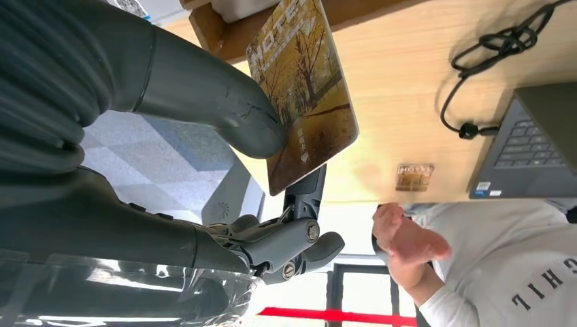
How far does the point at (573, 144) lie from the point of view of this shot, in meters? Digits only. 0.243
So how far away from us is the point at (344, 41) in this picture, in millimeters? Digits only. 304
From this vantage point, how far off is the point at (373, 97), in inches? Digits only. 14.3
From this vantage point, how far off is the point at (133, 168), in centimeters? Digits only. 236.4
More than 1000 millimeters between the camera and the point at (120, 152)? Yes
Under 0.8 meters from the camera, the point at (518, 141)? Yes
